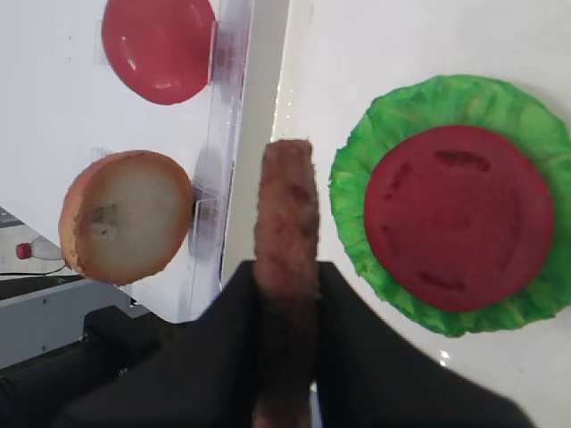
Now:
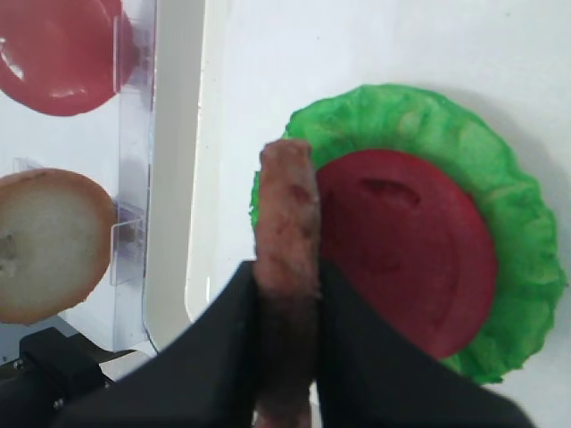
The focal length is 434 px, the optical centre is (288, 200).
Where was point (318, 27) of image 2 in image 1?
[393, 30]
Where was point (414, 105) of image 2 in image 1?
[482, 91]
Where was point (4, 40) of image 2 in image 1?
[125, 38]
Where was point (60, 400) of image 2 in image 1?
[124, 369]
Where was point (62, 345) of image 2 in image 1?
[125, 320]
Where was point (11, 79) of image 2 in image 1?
[127, 70]
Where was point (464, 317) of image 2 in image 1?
[524, 262]
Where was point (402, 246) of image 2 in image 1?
[471, 206]
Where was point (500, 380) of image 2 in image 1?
[553, 316]
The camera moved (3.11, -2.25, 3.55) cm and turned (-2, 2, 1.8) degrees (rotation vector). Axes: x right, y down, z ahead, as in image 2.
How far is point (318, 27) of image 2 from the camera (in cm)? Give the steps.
In image 1: (393, 30)
Lens distortion: small
Without the rotation = (393, 30) rotated by (2, -2, -1.8) degrees = (373, 11)
Disparity in x = 373 - 318 = 55 px
Pixels from centre = 373 - 288 = 85 px
Depth = (focal length * move right - pixels from centre * move ahead) / disparity = (434 * 3.11 - 85 * 3.55) / 55 = (1349.74 - 301.75) / 55 = 1047.99 / 55 = 19.1 cm
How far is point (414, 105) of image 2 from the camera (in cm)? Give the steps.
In image 1: (482, 91)
Lens distortion: small
Without the rotation = (482, 91) rotated by (2, -2, -1.8) degrees = (462, 71)
Disparity in x = 462 - 414 = 48 px
Pixels from centre = 462 - 288 = 174 px
Depth = (focal length * move right - pixels from centre * move ahead) / disparity = (434 * 3.11 - 174 * 3.55) / 48 = (1349.74 - 617.7) / 48 = 732.04 / 48 = 15.3 cm
